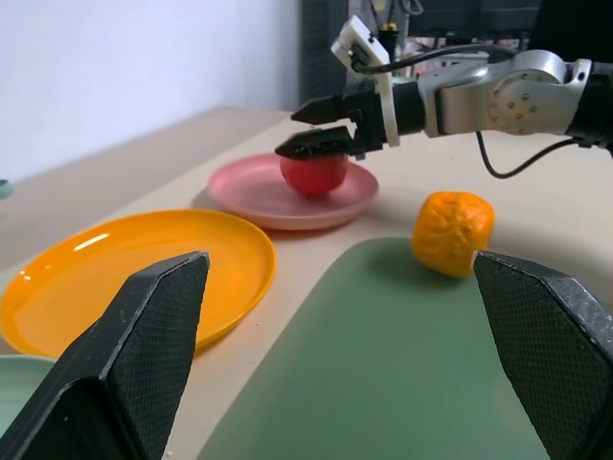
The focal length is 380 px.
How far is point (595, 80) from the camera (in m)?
0.274
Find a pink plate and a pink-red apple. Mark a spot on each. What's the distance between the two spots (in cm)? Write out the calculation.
Pink plate: at (252, 195), depth: about 43.6 cm
Pink-red apple: at (314, 173), depth: about 40.2 cm
Offset across the image: about 7.4 cm
Depth offset = 43.6 - 40.2 = 3.4 cm
Distance = sqrt(offset across the image^2 + depth offset^2) = sqrt(7.4^2 + 3.4^2) = 8.1 cm
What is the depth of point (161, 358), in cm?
7.1
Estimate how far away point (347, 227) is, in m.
0.382
